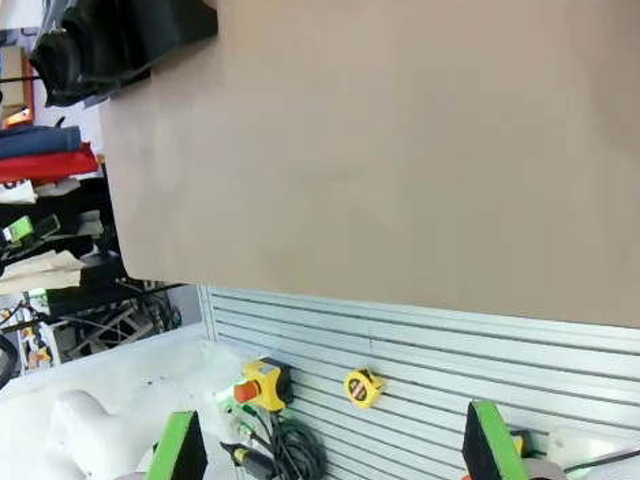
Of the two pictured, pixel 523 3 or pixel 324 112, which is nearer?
pixel 523 3

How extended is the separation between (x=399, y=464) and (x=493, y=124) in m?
0.580

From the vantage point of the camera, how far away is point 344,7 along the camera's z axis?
0.482 meters

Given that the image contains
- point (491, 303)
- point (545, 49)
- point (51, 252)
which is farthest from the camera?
point (51, 252)

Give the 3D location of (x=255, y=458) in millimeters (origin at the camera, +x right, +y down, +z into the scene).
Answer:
(-147, 494, 1040)

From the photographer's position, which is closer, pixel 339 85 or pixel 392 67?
pixel 392 67

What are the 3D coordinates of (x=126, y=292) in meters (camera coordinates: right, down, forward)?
(-1.262, 0.328, 3.045)

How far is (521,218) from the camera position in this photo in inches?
15.33

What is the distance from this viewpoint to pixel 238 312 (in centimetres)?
100.5

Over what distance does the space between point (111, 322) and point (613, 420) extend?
11.517 feet

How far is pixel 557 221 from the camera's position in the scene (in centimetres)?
36.6

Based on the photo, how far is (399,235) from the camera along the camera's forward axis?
19.24 inches

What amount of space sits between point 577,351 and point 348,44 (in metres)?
0.417

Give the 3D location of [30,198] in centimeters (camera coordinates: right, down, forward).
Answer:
(-105.3, -16.7, 159.4)

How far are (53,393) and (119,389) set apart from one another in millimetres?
293

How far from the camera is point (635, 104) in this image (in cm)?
30.1

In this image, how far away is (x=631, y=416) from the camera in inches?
17.74

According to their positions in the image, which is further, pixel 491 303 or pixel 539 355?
pixel 539 355

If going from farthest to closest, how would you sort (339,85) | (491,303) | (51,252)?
(51,252) → (339,85) → (491,303)

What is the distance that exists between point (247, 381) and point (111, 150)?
574 millimetres

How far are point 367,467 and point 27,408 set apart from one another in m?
1.475

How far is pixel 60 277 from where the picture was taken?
1.756 m

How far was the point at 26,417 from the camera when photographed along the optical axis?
62.17 inches
